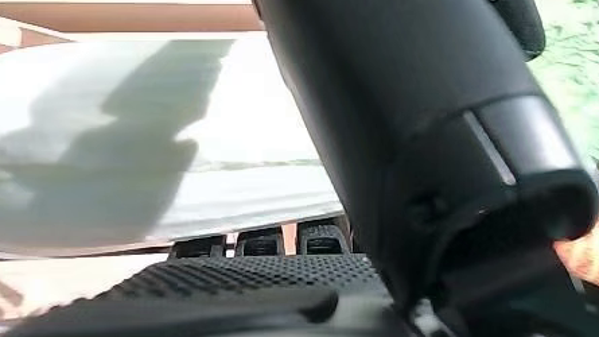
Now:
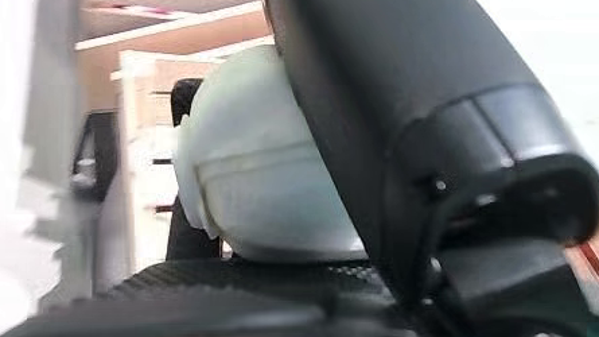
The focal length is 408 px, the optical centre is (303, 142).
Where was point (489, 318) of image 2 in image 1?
on the gripper
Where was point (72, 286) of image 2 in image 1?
out of view
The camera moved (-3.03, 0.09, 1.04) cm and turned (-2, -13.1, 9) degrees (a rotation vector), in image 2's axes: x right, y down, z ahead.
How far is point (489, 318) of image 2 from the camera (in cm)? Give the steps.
Same point in image 1: it moves with the camera, so can't triangulate
Depth ≈ 5.5 cm
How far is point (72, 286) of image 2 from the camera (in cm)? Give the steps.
Same point in image 1: out of view, so can't triangulate
Depth ≈ 72.6 cm
